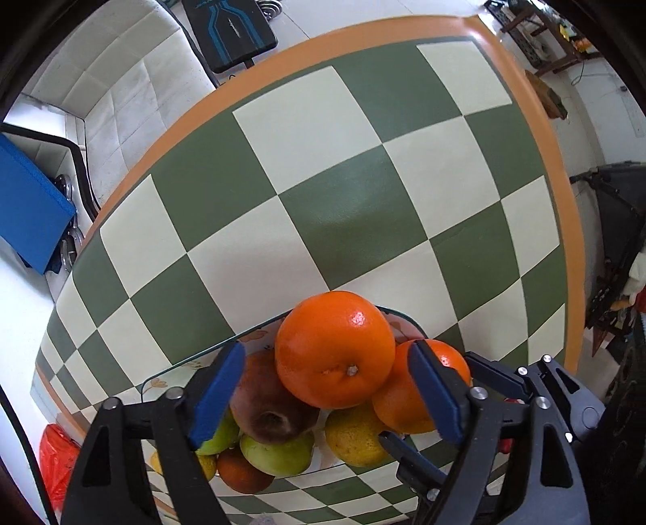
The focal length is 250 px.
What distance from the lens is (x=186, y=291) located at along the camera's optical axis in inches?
6.66

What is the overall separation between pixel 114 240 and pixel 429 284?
0.872 ft

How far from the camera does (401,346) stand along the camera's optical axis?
5.49 inches

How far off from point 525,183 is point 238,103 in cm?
24.5

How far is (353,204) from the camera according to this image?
15.9cm

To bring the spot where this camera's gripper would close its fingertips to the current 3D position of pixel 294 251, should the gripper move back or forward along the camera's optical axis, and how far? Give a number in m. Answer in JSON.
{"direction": "forward", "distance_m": 0.035}

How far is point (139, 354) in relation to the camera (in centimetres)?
18.1

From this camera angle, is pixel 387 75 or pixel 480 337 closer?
pixel 387 75

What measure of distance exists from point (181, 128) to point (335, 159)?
0.126 metres

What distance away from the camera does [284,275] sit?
0.553 ft

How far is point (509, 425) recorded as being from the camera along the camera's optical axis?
0.054 metres

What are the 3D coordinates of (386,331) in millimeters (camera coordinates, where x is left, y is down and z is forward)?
(-29, 27, 113)

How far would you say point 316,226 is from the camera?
0.162m

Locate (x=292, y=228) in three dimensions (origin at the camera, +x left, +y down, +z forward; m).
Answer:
(0.021, -0.031, 0.162)

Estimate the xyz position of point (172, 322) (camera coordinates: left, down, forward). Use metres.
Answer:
(0.126, 0.040, 0.175)

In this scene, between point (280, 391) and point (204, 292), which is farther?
point (204, 292)

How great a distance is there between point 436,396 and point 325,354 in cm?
4.9

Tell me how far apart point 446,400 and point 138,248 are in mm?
223

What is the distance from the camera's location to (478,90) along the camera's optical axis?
13.7cm

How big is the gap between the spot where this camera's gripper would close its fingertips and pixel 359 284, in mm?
56

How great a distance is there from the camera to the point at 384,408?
0.125 m

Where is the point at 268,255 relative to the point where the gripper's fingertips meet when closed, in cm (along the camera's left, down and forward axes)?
(3.8, -4.8, 3.5)

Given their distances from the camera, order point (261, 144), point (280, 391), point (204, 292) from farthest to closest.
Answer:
point (204, 292), point (261, 144), point (280, 391)

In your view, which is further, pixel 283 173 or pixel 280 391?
pixel 283 173

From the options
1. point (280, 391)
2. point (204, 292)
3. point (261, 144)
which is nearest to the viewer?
point (280, 391)

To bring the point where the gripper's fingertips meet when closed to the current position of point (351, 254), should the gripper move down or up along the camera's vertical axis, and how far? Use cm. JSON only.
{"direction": "up", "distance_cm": 4.8}

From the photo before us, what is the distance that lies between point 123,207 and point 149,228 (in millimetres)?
37
